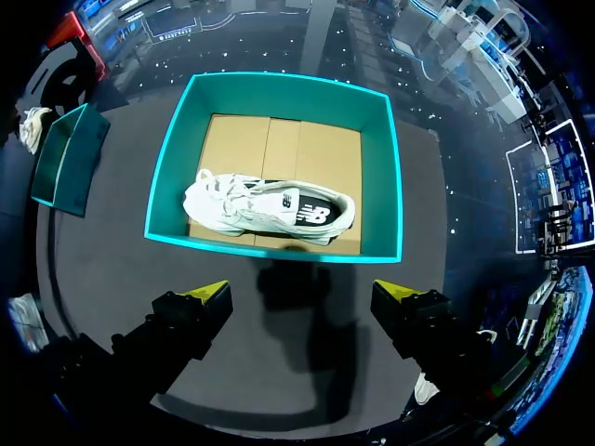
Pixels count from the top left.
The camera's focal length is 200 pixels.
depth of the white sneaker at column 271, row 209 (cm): 28
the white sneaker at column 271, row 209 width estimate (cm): 8
